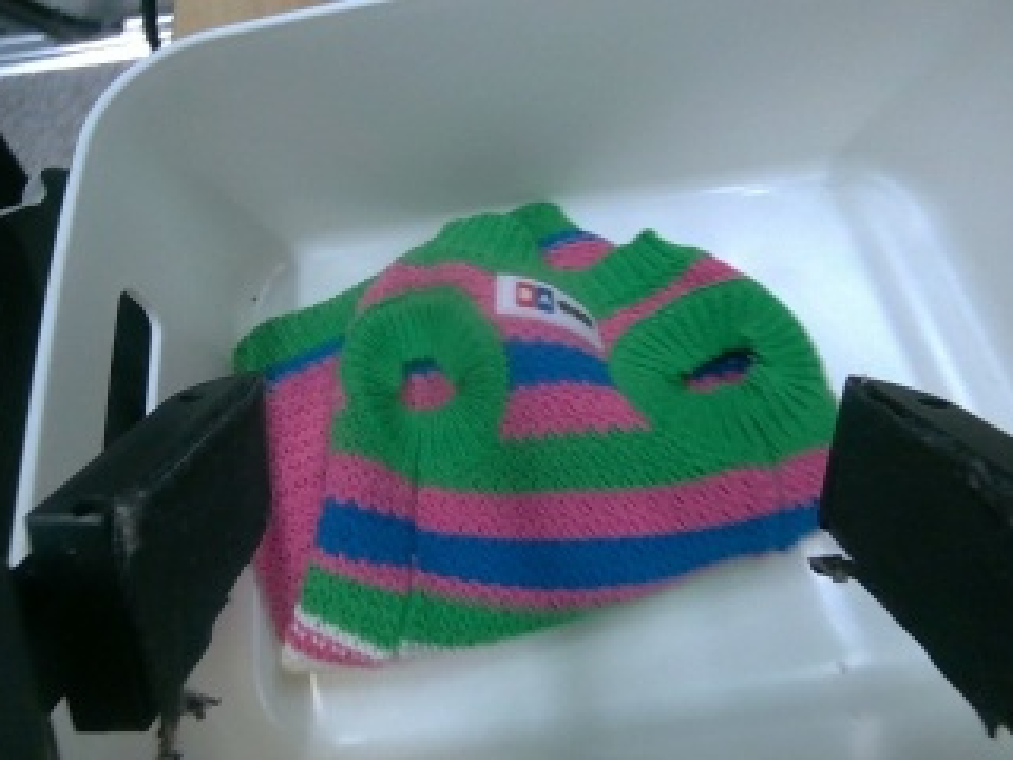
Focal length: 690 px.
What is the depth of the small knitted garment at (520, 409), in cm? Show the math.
Real size ≈ 12.6 cm
Edges: (464, 219), (581, 611)
Apparent size = sqrt((581 - 464)^2 + (611 - 219)^2) = 409 px
Distance from the camera = focal length * real size / apparent size = 690 * 12.6 / 409 = 21.3 cm
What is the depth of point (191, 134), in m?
0.21
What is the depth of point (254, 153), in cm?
22.5
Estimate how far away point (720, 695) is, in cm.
19.8
